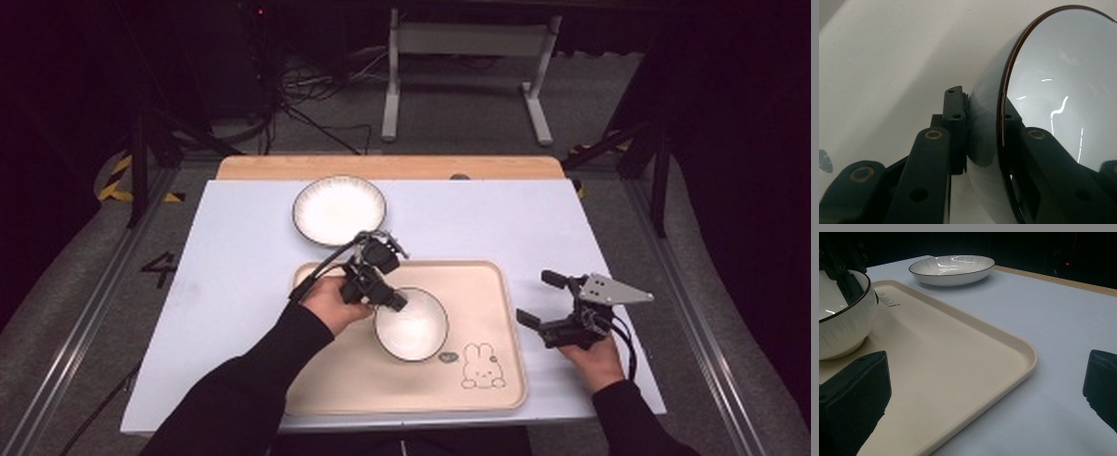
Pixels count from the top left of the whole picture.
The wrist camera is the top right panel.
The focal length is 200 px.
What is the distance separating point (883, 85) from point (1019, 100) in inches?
3.41

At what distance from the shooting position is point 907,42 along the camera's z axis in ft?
0.431

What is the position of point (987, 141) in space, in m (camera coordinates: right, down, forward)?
(0.007, 0.011, 0.078)

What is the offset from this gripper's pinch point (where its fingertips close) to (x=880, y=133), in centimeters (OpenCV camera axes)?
(-5.9, 1.1, 1.0)

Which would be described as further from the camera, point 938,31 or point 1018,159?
point 938,31

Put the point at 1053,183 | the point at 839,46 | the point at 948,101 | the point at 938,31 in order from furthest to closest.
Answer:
the point at 938,31
the point at 839,46
the point at 948,101
the point at 1053,183

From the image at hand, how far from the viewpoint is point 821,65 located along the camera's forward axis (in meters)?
0.114

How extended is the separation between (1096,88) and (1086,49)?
0.080 ft

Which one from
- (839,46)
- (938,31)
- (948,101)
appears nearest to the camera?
(948,101)

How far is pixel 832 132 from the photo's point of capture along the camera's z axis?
0.114m

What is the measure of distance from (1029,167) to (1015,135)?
16 millimetres

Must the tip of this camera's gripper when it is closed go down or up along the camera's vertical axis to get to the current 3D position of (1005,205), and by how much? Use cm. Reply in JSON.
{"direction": "down", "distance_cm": 3.0}

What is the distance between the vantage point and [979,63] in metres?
0.147

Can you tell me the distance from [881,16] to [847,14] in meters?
0.020

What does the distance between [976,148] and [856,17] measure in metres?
0.111

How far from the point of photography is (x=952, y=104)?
0.299ft

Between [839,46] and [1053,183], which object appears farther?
[839,46]

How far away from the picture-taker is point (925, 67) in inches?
5.27

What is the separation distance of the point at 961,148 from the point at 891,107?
6.7 centimetres

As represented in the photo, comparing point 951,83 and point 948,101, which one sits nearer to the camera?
point 948,101

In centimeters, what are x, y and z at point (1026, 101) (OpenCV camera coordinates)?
(3.7, -0.7, 13.1)

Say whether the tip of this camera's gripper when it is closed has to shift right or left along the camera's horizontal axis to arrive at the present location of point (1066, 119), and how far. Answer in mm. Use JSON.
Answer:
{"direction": "right", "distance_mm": 57}

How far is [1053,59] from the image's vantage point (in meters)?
0.107

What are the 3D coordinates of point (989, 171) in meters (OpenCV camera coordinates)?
(0.008, 0.022, 0.077)

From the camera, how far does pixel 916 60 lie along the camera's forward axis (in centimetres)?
13.2

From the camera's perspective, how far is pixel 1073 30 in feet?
0.312

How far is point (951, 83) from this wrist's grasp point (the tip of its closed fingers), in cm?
3.8
